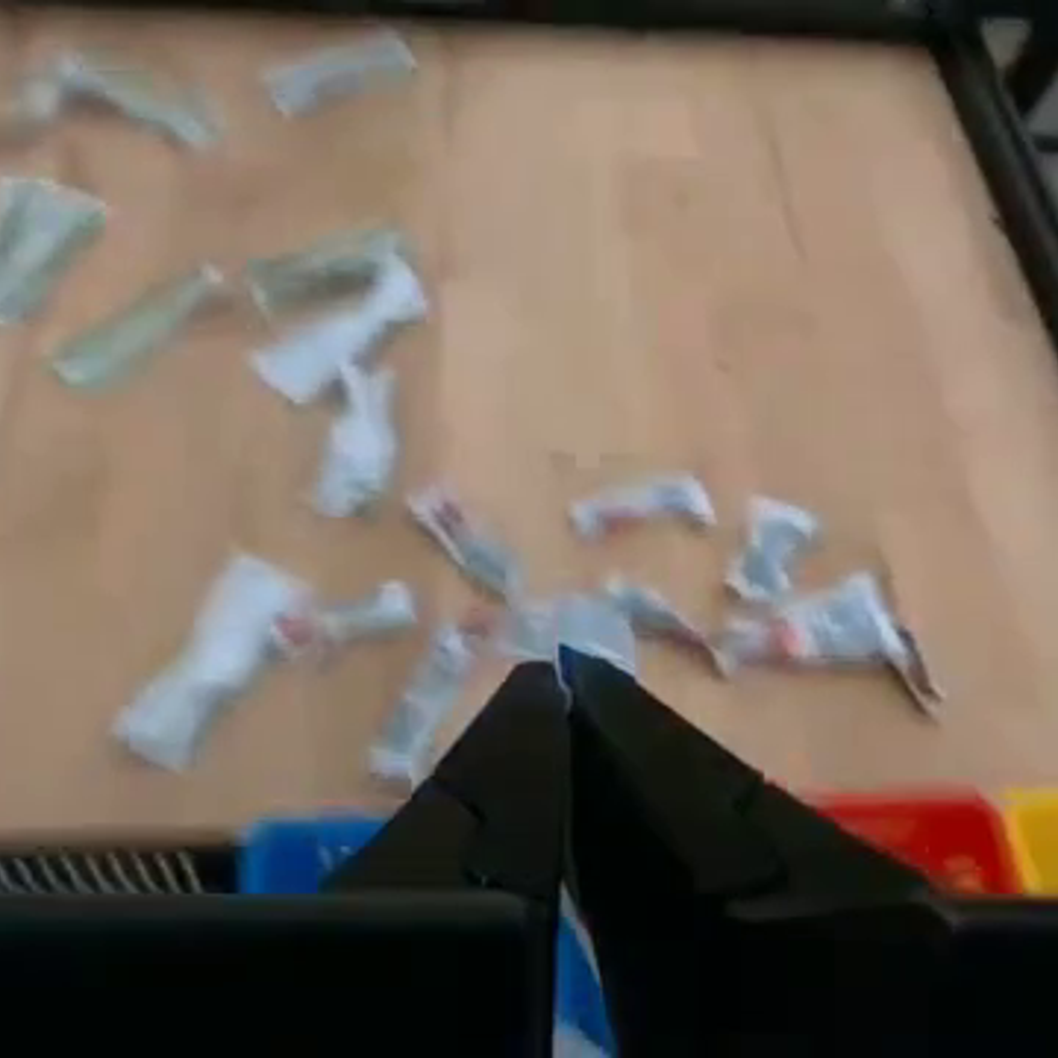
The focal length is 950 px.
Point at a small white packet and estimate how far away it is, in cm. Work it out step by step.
Location: (665, 498)
Edges: (570, 513), (710, 499)
Size in pixels = sqrt((710 - 570)**2 + (513 - 499)**2) = 141 px
Physical size ~ 6.1 cm
Depth = focal length * physical size / size in pixels = 950 * 6.1 / 141 = 41.1 cm
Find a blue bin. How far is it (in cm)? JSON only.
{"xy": [298, 850], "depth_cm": 27.6}
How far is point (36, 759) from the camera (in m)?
0.335
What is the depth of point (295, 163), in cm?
50.0
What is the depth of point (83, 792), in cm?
33.0
